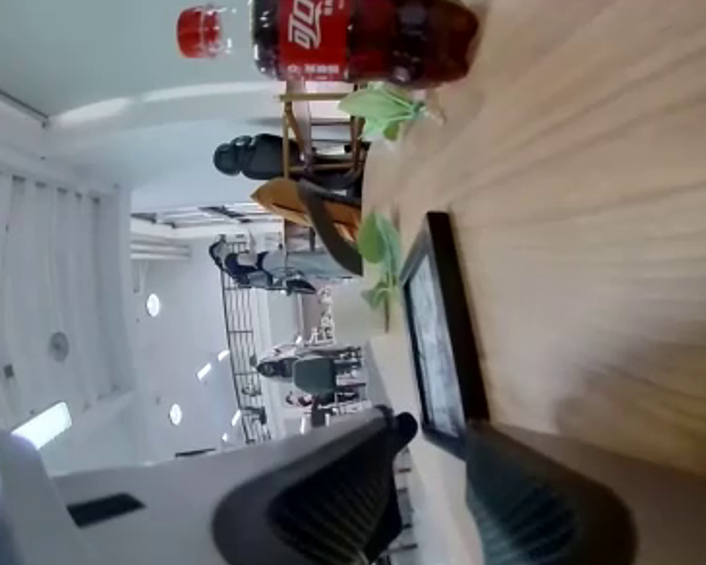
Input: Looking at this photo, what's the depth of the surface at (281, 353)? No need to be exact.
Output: 335 cm
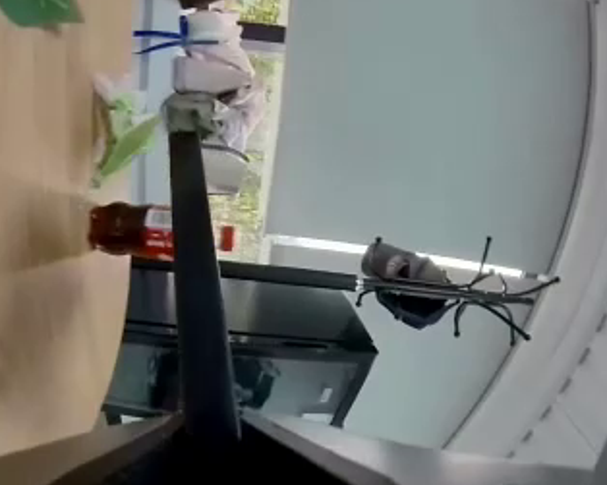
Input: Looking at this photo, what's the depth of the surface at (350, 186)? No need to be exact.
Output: 124 cm
